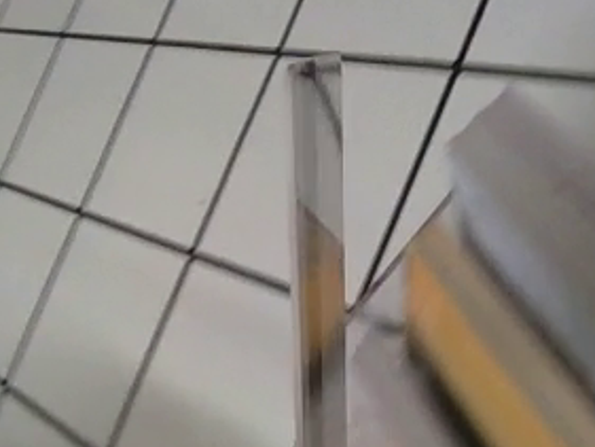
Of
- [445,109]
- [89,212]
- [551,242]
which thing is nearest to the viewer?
[551,242]

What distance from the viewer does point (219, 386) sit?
0.337m

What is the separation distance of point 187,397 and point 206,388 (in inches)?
0.45

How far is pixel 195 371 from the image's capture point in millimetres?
349

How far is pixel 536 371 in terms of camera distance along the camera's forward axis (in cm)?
18.9

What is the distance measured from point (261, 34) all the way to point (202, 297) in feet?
0.423

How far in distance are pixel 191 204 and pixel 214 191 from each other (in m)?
0.015

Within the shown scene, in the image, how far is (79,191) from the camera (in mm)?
455

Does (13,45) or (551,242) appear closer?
(551,242)

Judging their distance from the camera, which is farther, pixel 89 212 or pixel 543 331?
pixel 89 212

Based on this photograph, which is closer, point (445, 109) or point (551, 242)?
point (551, 242)

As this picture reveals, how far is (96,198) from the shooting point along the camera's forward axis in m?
0.444

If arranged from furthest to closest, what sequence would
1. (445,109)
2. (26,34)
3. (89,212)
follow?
(26,34) → (89,212) → (445,109)

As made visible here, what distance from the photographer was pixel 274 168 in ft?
1.196

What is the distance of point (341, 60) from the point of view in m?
0.361

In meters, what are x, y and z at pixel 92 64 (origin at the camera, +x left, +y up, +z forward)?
(0.120, 0.092, 0.494)

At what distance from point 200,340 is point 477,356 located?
17.4cm

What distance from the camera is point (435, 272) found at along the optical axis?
21.6cm

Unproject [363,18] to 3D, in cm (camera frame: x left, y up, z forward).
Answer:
(-2.8, 8.6, 36.2)

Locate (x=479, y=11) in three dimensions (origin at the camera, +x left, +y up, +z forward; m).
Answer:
(-0.069, 0.079, 0.324)

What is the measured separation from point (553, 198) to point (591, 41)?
123mm

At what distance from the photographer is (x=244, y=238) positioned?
14.17 inches
